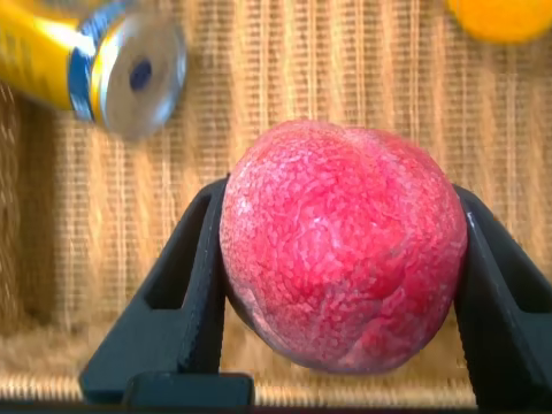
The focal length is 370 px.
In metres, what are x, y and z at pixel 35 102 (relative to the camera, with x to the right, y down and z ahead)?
(-0.143, -0.062, 0.234)

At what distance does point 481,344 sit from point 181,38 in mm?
197

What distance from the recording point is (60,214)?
0.235 m

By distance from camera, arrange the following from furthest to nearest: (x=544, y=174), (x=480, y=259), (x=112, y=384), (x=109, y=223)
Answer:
(x=109, y=223), (x=544, y=174), (x=480, y=259), (x=112, y=384)

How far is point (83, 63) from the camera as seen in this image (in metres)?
0.165

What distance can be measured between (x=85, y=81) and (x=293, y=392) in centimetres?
15.9

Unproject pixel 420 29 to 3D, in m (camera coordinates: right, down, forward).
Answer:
(0.083, -0.102, 0.209)

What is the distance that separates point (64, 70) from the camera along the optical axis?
167 mm

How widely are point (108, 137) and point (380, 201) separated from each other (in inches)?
7.63

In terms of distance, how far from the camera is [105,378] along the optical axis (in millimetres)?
73

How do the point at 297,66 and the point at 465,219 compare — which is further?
the point at 297,66

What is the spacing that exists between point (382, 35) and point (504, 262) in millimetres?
165

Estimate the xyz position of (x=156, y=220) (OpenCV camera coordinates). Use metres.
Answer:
(-0.069, 0.008, 0.225)

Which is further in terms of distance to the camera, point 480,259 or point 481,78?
point 481,78

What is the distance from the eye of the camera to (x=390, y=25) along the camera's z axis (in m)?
0.211

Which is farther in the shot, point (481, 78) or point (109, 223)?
point (109, 223)

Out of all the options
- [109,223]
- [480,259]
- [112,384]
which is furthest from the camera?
[109,223]

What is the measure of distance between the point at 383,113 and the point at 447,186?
0.120 metres

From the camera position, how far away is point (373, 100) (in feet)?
0.694

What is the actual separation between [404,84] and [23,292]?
256 millimetres

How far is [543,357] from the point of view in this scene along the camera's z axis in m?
0.069

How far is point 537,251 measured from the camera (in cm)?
19.5

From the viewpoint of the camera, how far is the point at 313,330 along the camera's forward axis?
87mm
